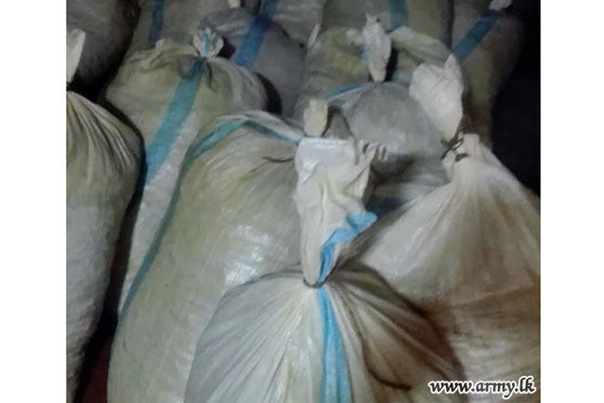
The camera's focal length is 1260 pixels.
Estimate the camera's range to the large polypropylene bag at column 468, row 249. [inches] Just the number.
101.4
